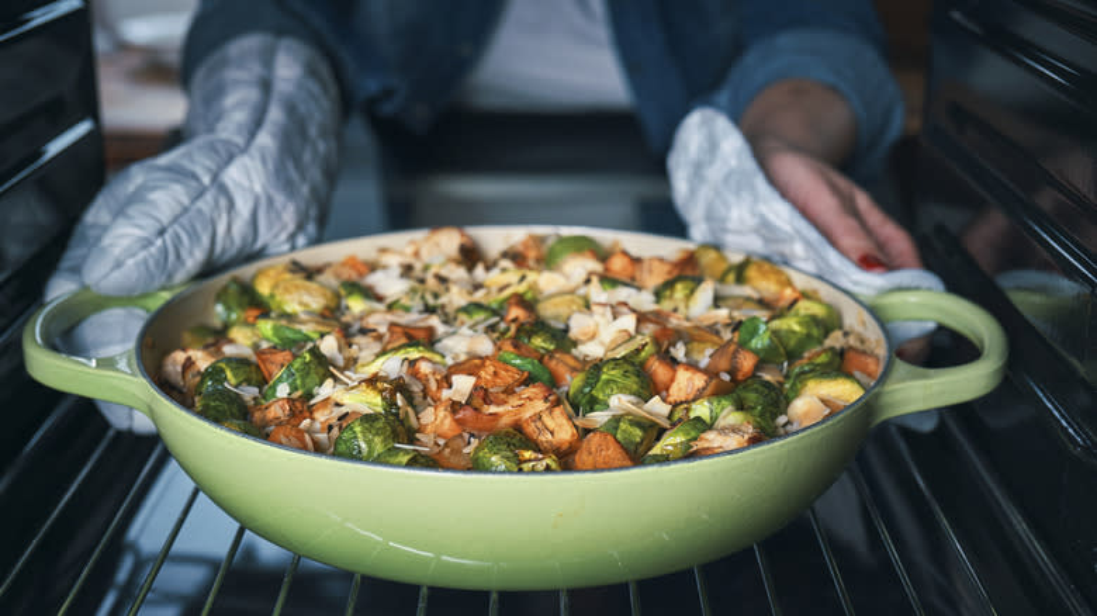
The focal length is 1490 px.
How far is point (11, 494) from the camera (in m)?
0.531
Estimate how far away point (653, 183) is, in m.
0.940
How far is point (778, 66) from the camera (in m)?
0.922
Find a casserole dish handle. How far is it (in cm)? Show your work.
Pixel: (87, 369)
Endpoints: (23, 329), (155, 394)
Size in pixels = √((155 - 23)² + (394 - 329)²) = 147 px
True size ≈ 5.2 cm
Distance = focal length × true size / size in pixels = 1490 × 5.2 / 147 = 52.7 cm
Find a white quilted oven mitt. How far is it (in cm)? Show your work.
Pixel: (765, 214)
Endpoints: (672, 146), (928, 332)
Size in pixels = √((928 - 672)² + (332 - 146)²) = 316 px
True size ≈ 15.1 cm
Distance = focal length × true size / size in pixels = 1490 × 15.1 / 316 = 71.2 cm
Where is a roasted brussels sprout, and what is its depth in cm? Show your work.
Pixel: (511, 454)
Endpoints: (473, 450), (559, 462)
Size in pixels = √((559 - 473)² + (462 - 450)²) = 87 px
True size ≈ 2.8 cm
Distance = focal length × true size / size in pixels = 1490 × 2.8 / 87 = 48.0 cm
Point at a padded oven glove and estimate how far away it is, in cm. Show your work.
Pixel: (210, 189)
Endpoints: (69, 352), (325, 59)
Size in pixels = √((325 - 69)² + (352 - 59)²) = 389 px
True size ≈ 17.9 cm
Distance = focal length × true size / size in pixels = 1490 × 17.9 / 389 = 68.6 cm
